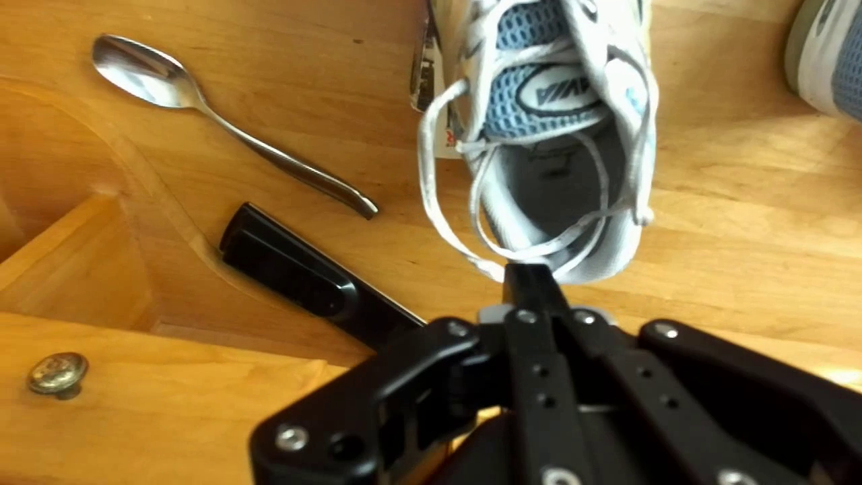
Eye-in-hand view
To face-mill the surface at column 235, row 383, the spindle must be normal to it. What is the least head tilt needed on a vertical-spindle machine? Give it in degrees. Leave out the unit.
87
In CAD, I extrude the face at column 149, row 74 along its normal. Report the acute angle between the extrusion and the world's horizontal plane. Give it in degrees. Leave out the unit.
75
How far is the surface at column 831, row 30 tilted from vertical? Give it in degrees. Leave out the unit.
16
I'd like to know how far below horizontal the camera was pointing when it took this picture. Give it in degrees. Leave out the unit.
54
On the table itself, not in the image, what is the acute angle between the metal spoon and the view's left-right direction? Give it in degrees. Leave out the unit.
35
